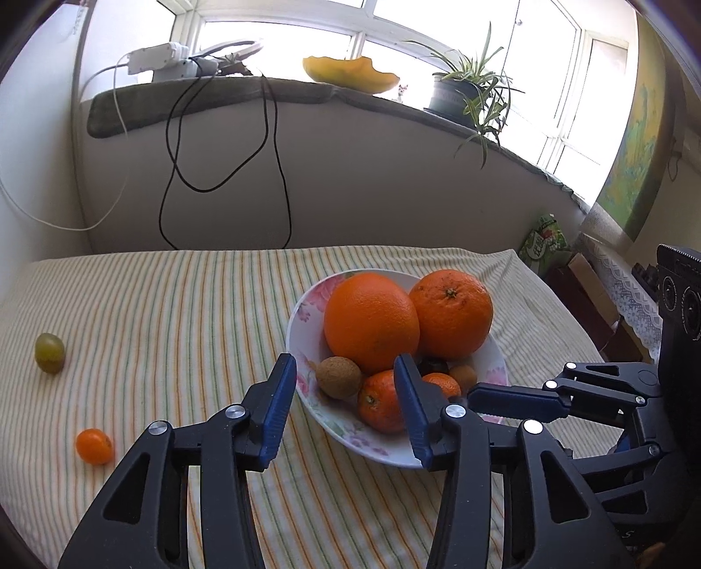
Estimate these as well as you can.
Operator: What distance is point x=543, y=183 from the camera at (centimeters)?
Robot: ~59.0 centimeters
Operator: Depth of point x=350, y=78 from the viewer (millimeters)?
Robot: ~340 millimeters
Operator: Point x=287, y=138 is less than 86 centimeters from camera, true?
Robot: yes
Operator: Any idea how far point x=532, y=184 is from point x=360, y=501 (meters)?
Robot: ~0.812 meters
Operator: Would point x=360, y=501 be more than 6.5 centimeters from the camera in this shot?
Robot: yes
